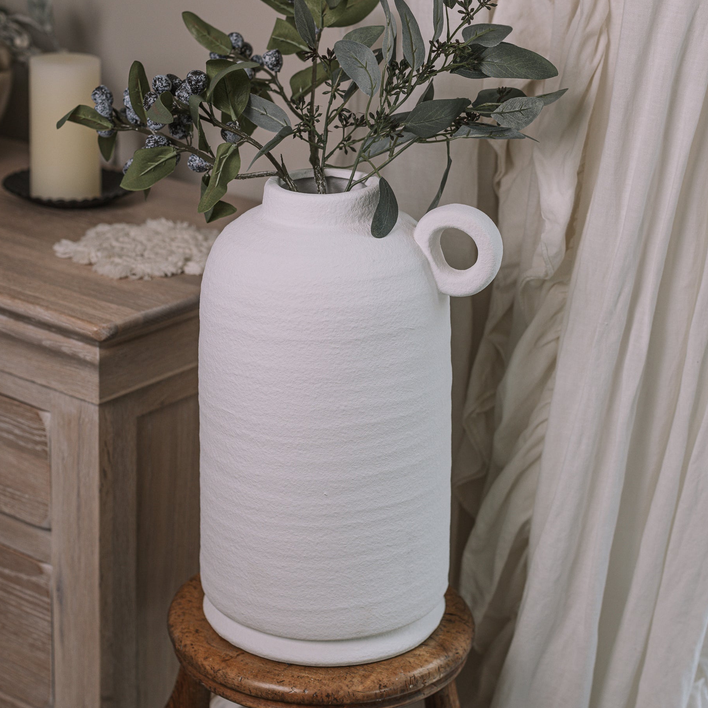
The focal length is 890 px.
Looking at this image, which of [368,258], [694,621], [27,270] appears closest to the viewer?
[368,258]

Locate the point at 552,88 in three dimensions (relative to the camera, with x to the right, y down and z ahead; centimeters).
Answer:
(18, -24, 81)

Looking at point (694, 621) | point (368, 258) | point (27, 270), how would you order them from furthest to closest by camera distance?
point (27, 270), point (694, 621), point (368, 258)

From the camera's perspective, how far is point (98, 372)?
2.96 ft

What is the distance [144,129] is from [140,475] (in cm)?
43

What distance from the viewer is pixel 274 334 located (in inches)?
26.0

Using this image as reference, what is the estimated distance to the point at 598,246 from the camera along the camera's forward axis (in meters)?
0.79

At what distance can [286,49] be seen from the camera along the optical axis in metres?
0.82

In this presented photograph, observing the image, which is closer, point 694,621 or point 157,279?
point 694,621

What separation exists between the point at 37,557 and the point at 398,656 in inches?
19.3

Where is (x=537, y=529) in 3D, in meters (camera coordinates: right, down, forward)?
(0.18, 0.17, 0.89)

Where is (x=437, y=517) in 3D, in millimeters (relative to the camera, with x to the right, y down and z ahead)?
(69, 136, 746)

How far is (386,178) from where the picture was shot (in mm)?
918

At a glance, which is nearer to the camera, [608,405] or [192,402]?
[608,405]

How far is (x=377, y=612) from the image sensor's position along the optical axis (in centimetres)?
72

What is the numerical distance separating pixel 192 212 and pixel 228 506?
591mm

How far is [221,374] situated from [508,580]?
477 mm

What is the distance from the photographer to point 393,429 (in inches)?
27.0

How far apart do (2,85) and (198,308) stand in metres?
0.58

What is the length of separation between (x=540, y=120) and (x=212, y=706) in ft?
2.70

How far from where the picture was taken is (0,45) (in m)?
1.32

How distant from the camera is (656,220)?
79 cm
